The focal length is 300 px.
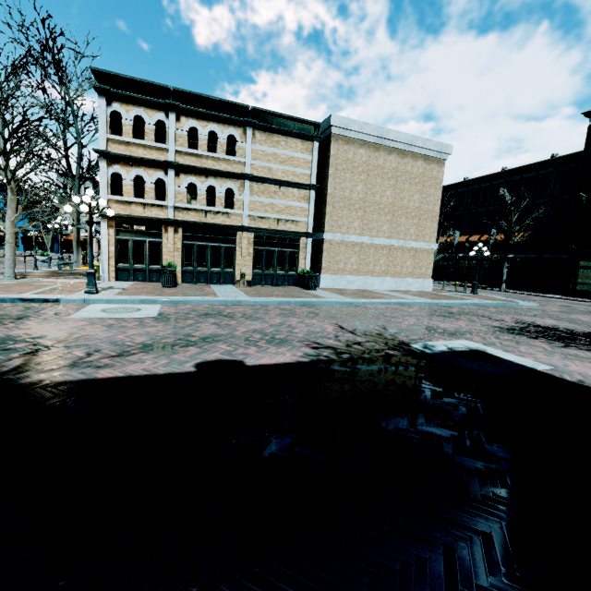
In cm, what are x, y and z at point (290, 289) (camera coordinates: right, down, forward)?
(-29, -34, 1689)

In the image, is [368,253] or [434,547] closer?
[434,547]

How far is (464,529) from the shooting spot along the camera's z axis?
2158 millimetres

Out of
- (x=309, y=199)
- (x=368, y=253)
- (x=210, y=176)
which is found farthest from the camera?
(x=368, y=253)

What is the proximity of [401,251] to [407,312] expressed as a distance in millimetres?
10214

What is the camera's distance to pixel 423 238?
2156cm

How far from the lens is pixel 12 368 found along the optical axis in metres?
4.38

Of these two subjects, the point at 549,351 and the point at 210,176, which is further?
the point at 210,176

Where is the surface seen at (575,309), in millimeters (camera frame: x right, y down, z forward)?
(16079, 821, 16953)

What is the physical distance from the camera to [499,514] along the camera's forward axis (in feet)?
7.57

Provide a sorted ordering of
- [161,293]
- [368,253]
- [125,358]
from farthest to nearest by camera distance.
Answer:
[368,253] → [161,293] → [125,358]

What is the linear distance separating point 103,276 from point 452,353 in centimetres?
1556

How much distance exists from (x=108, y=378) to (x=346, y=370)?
3707 millimetres

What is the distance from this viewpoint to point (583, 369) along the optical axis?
6.05 meters

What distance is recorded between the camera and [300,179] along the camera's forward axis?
17703mm

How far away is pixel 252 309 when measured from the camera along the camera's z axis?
10430mm

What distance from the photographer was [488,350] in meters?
7.03

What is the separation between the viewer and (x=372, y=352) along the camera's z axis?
6.33 metres

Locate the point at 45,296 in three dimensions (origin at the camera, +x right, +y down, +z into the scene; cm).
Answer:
(-810, 4, 958)

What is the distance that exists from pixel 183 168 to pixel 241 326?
11466mm

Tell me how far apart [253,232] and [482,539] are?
16.5 meters

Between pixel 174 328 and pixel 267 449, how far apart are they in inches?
203
